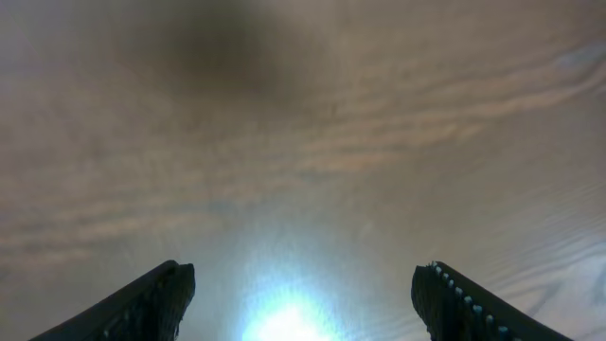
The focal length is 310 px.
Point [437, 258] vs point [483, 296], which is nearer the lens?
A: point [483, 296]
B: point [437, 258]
A: point [483, 296]
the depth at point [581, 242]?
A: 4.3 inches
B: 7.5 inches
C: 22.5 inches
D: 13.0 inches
D: 13.0 inches
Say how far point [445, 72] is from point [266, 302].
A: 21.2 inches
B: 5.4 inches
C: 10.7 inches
C: 10.7 inches
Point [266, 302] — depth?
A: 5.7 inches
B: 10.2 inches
B: 10.2 inches
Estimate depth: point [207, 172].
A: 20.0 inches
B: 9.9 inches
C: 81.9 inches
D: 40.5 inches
B: 9.9 inches
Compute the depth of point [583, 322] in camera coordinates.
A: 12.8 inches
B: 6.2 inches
A: 12.8 inches
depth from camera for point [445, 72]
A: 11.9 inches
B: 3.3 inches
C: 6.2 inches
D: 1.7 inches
A: 11.9 inches
